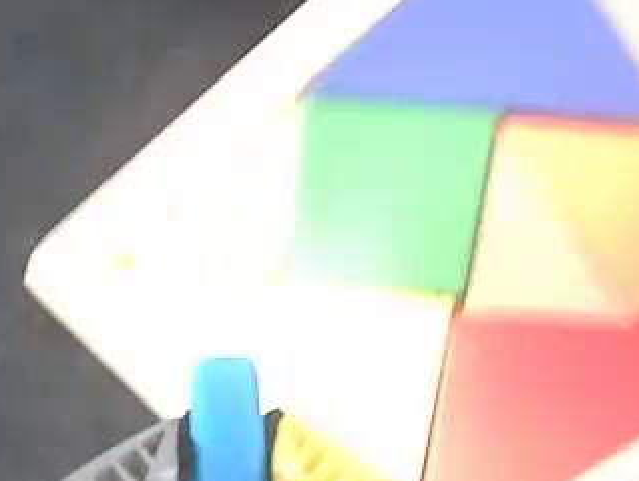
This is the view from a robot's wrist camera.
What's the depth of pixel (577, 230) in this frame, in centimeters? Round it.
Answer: The depth is 18cm.
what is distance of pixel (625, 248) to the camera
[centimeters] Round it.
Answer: Approximately 18cm.
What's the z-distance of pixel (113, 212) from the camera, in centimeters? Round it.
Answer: The camera is 17cm from pixel (113, 212).
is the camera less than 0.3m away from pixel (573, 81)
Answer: yes
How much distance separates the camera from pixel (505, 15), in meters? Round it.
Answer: It's 0.16m away.
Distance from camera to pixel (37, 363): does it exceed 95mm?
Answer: yes
